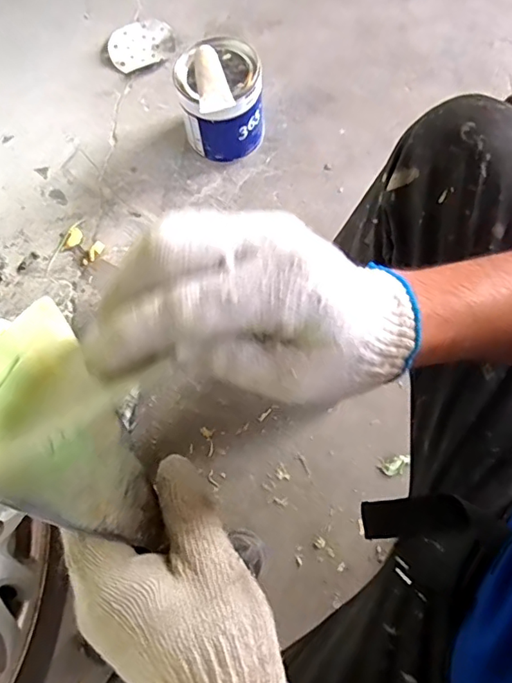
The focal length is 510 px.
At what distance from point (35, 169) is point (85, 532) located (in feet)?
3.21

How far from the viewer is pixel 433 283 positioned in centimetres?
25.9

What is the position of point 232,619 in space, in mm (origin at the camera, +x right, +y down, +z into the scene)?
(-10, 119, 220)

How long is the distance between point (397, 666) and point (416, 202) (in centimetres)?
36.8

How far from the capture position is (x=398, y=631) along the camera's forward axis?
0.39 metres

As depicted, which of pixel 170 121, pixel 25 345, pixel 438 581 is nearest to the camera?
pixel 25 345

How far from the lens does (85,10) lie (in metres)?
1.18

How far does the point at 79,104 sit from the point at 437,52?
2.466 feet

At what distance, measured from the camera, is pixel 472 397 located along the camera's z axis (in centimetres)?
42.6

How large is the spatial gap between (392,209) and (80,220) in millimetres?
691

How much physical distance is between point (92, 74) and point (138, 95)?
127 millimetres

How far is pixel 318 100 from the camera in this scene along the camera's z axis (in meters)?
1.04

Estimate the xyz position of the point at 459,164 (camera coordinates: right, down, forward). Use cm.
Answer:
(16.8, -14.6, 42.3)

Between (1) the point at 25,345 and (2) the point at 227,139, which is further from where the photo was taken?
(2) the point at 227,139

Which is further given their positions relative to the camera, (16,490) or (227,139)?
(227,139)

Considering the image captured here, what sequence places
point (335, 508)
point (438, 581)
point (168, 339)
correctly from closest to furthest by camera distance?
point (168, 339) < point (438, 581) < point (335, 508)

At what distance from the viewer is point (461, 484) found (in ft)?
1.40

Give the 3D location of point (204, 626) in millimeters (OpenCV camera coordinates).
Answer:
(-22, 120, 216)

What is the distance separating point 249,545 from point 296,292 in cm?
63.2

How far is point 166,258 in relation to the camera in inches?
7.47

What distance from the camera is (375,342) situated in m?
0.22

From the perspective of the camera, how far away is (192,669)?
210 millimetres

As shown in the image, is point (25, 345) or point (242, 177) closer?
point (25, 345)
